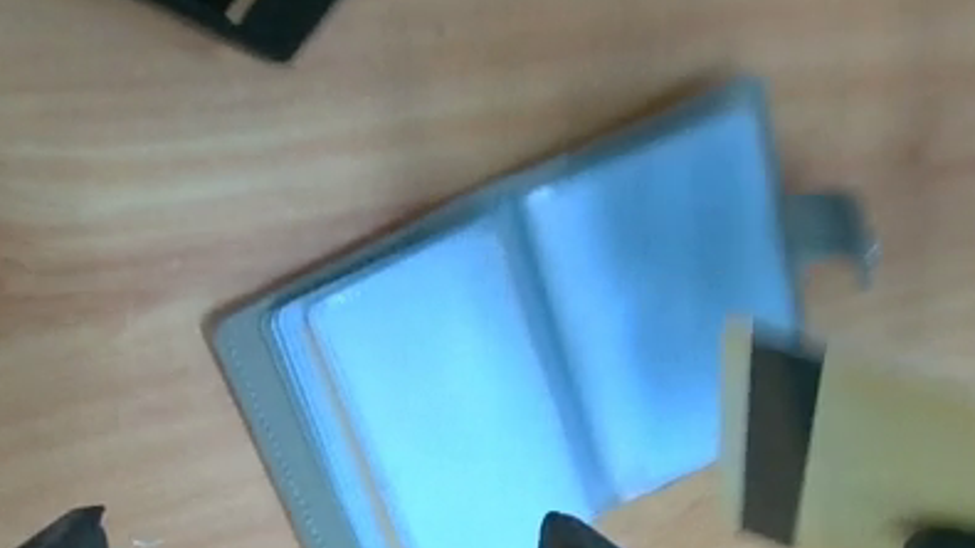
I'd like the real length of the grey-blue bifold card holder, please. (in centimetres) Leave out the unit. 17.4
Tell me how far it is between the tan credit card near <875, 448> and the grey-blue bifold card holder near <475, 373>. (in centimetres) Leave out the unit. 9.9
